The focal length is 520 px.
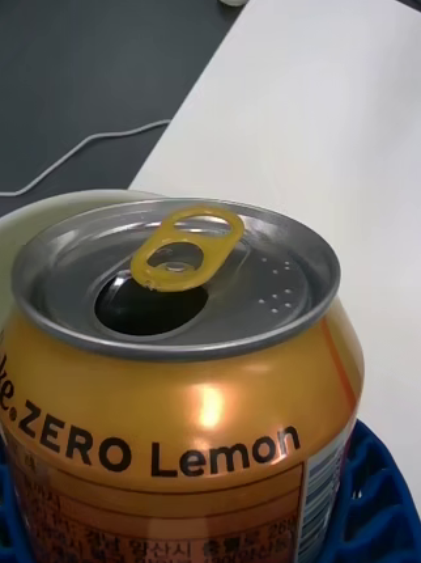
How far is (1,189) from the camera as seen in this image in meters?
1.252

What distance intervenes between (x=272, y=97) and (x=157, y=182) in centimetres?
16.2

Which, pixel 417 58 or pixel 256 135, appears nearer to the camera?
pixel 256 135

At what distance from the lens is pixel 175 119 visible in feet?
1.720

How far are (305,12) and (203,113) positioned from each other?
18.6 cm

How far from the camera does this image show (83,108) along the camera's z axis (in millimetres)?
1330

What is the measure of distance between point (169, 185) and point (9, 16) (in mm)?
1204

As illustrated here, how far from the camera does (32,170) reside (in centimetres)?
127.2

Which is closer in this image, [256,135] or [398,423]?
[398,423]

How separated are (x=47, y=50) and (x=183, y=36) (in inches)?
15.11

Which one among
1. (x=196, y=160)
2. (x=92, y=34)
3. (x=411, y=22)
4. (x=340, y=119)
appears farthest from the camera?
(x=92, y=34)

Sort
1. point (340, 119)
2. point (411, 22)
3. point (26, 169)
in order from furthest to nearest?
point (26, 169), point (411, 22), point (340, 119)

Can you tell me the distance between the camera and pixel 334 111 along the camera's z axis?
556 mm

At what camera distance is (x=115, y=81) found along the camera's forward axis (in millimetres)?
1358

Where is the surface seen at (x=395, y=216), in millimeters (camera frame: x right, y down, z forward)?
(190, -67, 536)

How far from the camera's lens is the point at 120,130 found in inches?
52.23

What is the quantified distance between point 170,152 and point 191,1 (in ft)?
3.773

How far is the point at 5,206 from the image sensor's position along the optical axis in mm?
1244

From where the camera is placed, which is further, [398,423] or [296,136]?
[296,136]

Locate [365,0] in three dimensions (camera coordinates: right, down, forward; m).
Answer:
(0.185, -0.335, 0.601)

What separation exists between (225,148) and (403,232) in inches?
7.92

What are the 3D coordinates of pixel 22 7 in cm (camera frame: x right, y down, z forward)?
(-53.5, -78.3, 138.5)

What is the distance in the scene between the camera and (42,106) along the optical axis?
1.319 m
